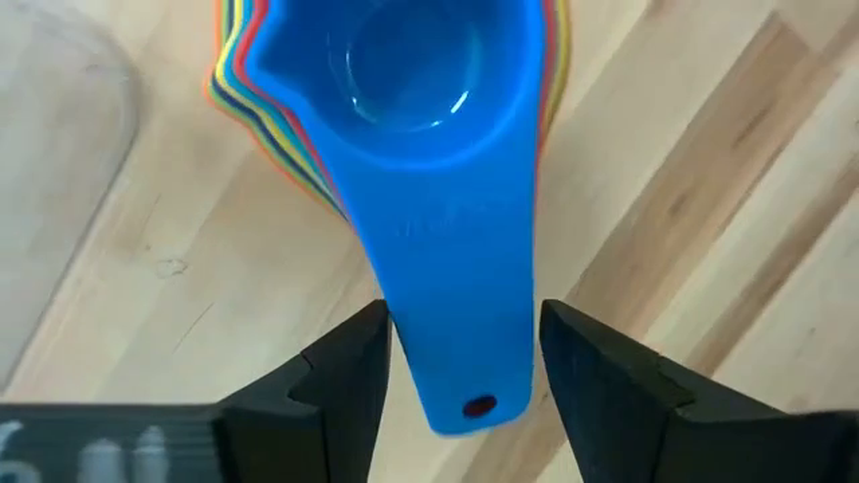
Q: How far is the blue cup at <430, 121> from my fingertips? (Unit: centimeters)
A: 5 centimeters
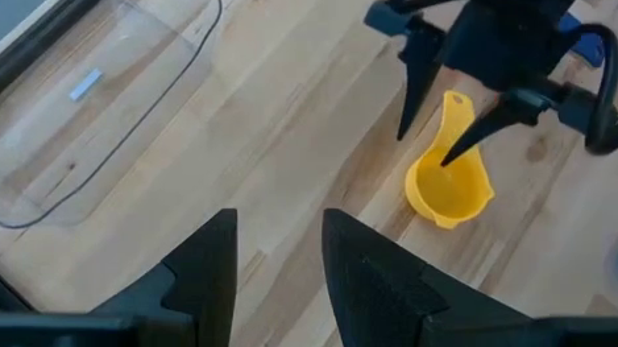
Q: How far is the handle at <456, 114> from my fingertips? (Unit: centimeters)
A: 38 centimeters
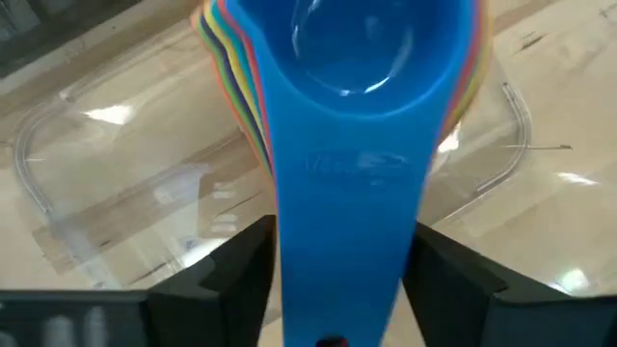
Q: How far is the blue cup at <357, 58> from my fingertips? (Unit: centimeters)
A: 6 centimeters
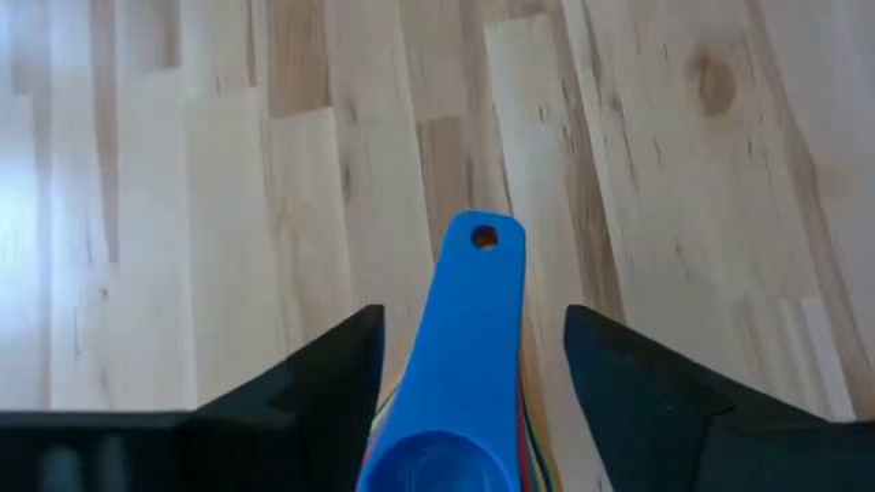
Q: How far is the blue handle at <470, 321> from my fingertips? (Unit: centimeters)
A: 4 centimeters
